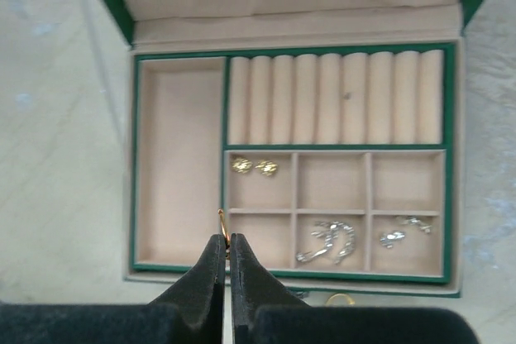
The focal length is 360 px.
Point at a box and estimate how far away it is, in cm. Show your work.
Position in the image: (306, 87)
Endpoints: (130, 148), (462, 148)
Size in the image = 462 − 130 = 332 px
True size ≈ 22.1 cm
Distance = focal length × true size / size in the image = 360 × 22.1 / 332 = 24.0 cm
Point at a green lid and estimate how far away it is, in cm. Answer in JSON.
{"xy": [123, 20], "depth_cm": 24.3}
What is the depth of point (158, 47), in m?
0.255
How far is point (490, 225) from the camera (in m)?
0.277
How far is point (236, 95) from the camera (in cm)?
25.0
